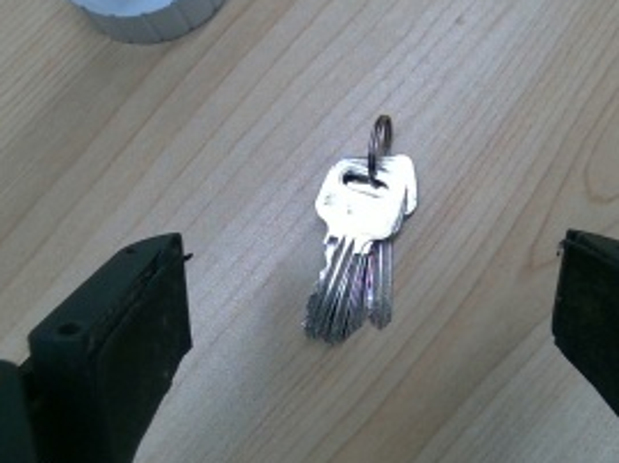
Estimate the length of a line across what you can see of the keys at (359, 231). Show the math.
Physical size ≈ 6.8 cm
Edge pixels: (334, 341), (386, 116)
Size in the image = √((386 - 334)² + (341 - 116)²) = 231 px
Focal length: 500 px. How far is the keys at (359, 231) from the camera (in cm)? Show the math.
Depth = focal length × physical size / size in the image = 500 × 6.8 / 231 = 14.7 cm
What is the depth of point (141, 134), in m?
0.16
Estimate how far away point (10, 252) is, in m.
0.16
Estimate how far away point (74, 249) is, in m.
0.16
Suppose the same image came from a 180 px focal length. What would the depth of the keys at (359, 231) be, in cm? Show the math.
Depth = focal length × physical size / size in the image = 180 × 6.8 / 231 = 5.3 cm
